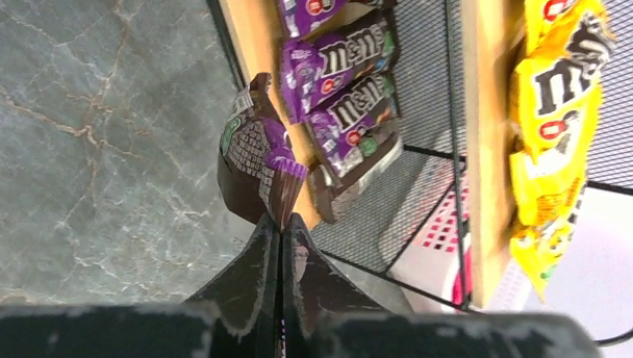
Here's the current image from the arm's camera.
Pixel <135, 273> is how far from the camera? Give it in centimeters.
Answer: About 28.5cm from the camera.
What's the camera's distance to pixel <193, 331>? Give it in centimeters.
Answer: That's 3.3cm.
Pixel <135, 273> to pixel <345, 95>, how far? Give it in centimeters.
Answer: That's roughly 20.4cm.
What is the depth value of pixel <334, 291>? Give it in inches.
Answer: That's 3.3in.
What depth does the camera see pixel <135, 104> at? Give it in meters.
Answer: Its depth is about 0.257m.
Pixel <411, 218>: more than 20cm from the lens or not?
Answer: yes
